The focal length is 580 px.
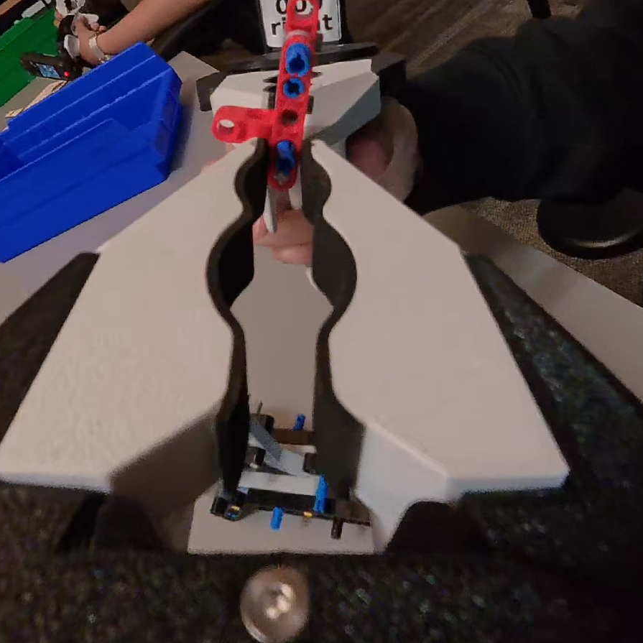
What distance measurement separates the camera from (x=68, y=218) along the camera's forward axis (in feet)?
2.205

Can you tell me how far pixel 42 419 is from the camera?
7.1 cm

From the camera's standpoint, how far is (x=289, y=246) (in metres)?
0.275

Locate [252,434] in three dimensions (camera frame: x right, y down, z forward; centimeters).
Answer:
(-3.6, 5.1, 29.6)

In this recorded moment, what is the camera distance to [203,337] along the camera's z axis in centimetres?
8.2

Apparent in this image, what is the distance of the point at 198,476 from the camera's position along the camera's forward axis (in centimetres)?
7.5

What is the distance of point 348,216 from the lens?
105 millimetres

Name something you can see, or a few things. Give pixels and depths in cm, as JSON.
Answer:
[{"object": "red L-shaped lego beam", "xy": [281, 122], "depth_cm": 13.9}]

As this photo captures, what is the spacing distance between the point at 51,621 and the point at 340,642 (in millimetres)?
24

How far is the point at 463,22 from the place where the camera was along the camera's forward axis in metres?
1.919

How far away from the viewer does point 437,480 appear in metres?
0.070

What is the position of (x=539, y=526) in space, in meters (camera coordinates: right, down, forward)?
(0.022, 0.020, 0.067)
